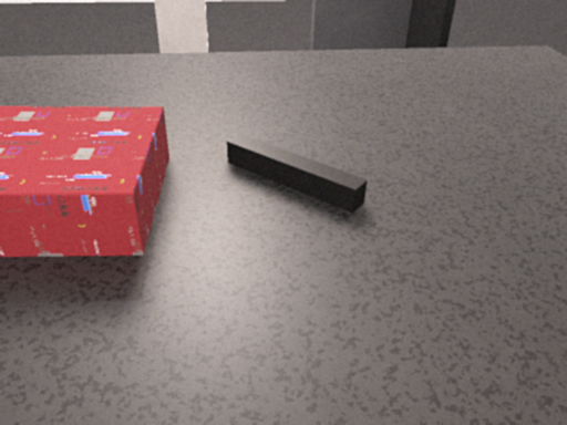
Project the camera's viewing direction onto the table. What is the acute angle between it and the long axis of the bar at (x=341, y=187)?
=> 55°.
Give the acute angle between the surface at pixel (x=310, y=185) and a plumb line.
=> 0°.
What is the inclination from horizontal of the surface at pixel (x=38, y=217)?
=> 90°.
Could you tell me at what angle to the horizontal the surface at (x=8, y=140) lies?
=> 0°.
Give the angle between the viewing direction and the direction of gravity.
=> 55°.
